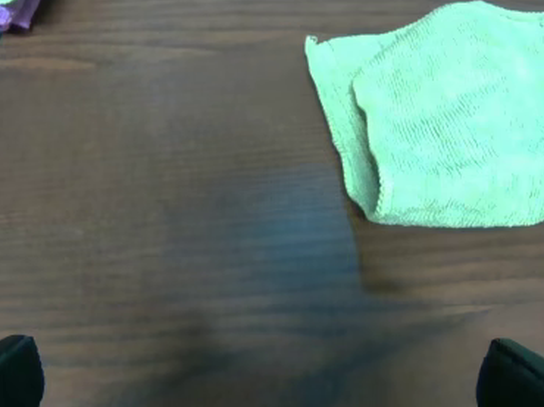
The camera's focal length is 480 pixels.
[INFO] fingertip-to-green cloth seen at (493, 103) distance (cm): 21.5
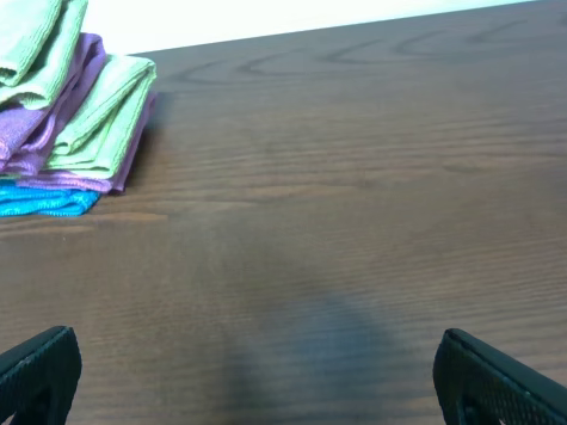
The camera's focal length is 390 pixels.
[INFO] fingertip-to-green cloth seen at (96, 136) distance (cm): 27.6
